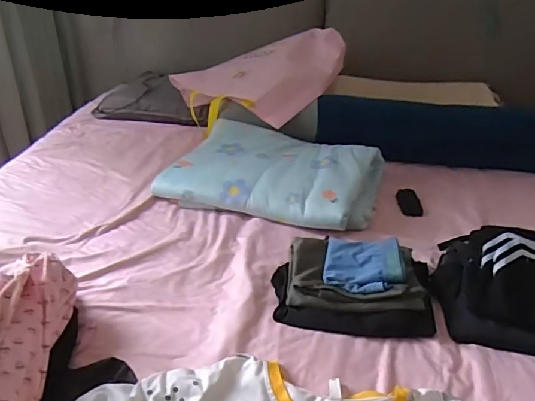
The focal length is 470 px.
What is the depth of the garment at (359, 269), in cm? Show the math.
Edge pixels: (323, 267), (406, 266)
True span ≈ 15.2 cm
Apparent span = √((406 - 323)² + (267 - 266)²) = 83 px
Distance = focal length · true span / apparent span = 470 · 15.2 / 83 = 86.1 cm
